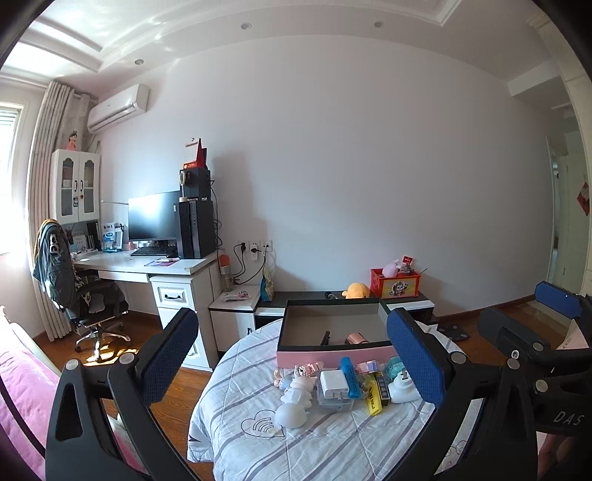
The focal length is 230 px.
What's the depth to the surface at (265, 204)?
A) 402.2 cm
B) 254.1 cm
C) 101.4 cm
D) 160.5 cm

D

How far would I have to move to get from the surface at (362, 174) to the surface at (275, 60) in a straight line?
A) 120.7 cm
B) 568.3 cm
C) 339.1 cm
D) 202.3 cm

A

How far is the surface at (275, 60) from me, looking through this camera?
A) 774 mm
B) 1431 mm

B

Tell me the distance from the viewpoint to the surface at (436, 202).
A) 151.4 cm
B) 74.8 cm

A

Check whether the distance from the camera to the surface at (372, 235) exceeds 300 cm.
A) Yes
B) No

B

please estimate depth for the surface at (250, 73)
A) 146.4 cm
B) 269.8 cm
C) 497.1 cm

A

